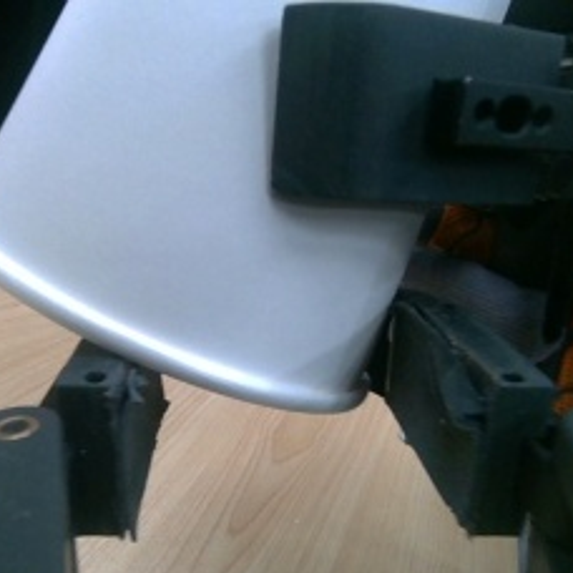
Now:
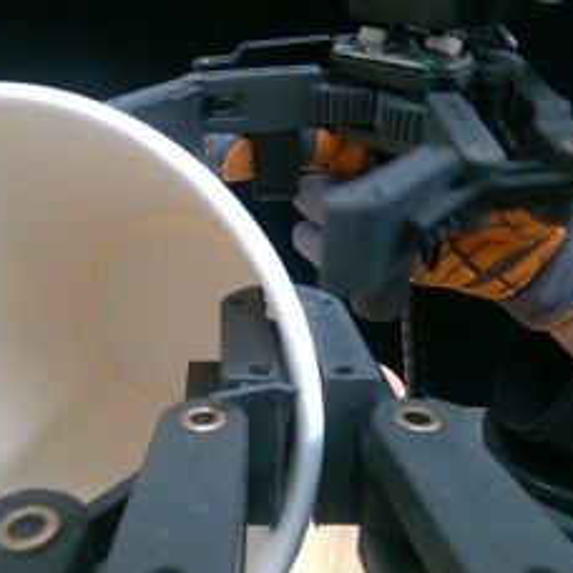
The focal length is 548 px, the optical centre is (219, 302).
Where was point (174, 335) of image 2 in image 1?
hidden
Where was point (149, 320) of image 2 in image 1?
hidden
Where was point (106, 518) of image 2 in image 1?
on the gripper
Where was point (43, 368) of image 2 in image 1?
hidden
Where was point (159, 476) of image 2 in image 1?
on the gripper
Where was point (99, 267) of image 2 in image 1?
hidden
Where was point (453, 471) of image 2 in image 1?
on the gripper
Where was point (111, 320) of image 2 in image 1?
hidden
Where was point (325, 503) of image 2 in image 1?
on the gripper
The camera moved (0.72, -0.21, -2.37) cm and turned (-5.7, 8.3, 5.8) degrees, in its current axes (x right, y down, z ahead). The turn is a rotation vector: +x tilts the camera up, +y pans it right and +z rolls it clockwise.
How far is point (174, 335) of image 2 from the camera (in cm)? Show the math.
Same point in image 1: hidden, so can't triangulate
Estimated depth ≈ 18.1 cm
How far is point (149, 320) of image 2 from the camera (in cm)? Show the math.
Same point in image 1: hidden, so can't triangulate
Estimated depth ≈ 18.2 cm
